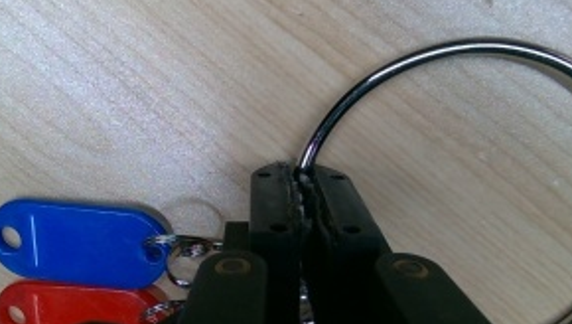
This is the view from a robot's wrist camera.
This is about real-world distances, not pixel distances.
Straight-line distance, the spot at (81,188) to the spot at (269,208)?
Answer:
56 millimeters
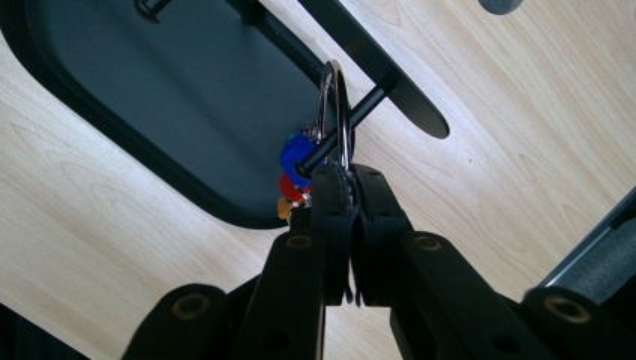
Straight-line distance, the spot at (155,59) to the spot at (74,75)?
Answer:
68 millimeters
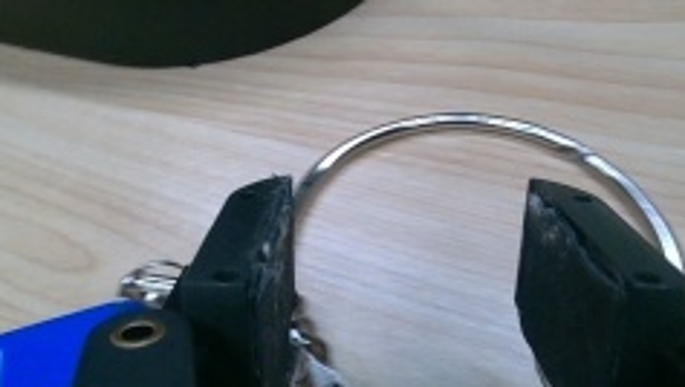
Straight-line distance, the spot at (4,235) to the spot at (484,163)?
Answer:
119 millimeters
